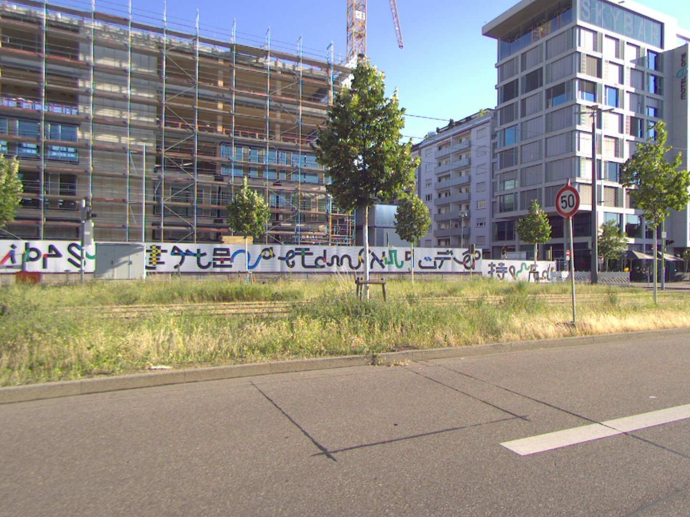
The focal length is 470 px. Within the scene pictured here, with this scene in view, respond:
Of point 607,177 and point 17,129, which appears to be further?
point 607,177

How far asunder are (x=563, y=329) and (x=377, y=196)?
14.5 ft

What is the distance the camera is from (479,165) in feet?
257

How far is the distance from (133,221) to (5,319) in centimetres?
3483

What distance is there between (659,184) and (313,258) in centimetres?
2719

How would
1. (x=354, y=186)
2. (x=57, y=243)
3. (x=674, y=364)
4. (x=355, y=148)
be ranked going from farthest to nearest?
(x=57, y=243)
(x=355, y=148)
(x=354, y=186)
(x=674, y=364)

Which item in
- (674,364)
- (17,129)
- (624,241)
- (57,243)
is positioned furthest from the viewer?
(624,241)

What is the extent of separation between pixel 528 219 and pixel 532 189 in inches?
1275

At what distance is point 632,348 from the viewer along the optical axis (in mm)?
7499

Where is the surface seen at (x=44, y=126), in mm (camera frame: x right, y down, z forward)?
(-23306, -9864, 38121)

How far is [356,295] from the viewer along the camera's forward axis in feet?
31.1

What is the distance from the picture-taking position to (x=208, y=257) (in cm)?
3592

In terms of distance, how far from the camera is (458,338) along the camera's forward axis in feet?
25.5

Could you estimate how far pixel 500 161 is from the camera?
6751 cm

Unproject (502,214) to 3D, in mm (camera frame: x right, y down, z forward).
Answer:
(23302, -6243, 68183)

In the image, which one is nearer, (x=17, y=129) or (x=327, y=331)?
(x=327, y=331)

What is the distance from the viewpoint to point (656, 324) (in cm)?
955

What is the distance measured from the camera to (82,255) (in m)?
33.1

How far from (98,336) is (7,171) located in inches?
685

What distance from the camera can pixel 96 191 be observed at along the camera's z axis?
39.7 meters

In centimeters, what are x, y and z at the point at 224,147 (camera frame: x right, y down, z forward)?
(-1075, -957, 4304)

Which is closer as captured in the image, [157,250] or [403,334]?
[403,334]

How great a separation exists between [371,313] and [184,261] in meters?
29.6
